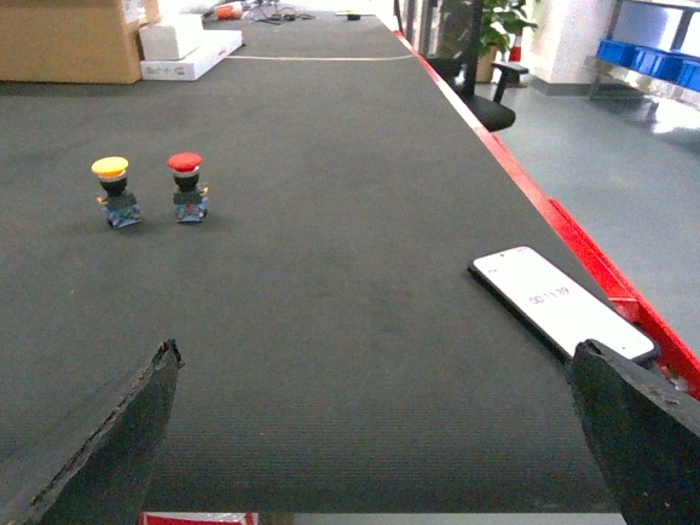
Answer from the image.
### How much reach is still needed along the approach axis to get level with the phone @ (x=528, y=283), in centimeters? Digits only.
31.5

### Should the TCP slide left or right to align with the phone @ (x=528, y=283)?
right

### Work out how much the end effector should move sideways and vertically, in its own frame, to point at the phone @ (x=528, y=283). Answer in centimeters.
18.1 to the right, 19.9 down

